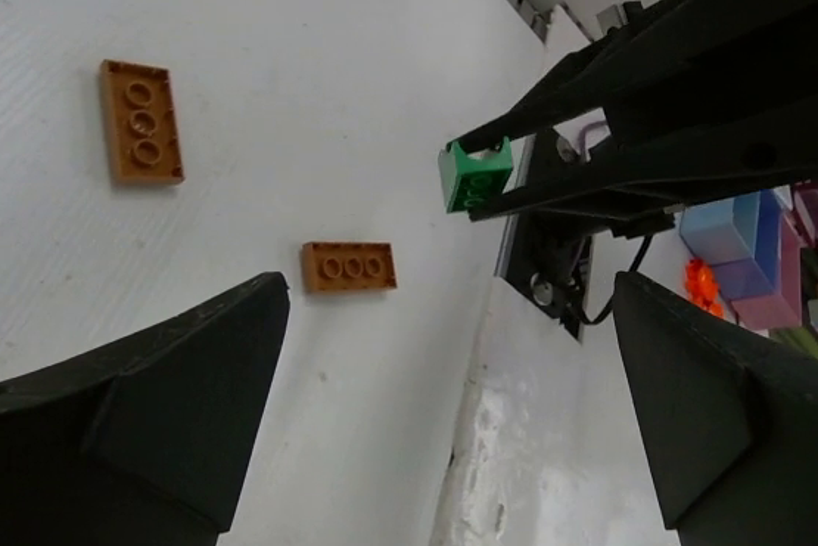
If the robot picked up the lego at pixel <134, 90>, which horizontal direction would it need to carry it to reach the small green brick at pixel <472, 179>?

right

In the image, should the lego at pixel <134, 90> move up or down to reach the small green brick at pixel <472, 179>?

down

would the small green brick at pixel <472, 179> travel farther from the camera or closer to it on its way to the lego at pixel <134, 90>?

farther

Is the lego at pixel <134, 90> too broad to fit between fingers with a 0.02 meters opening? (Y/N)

Y

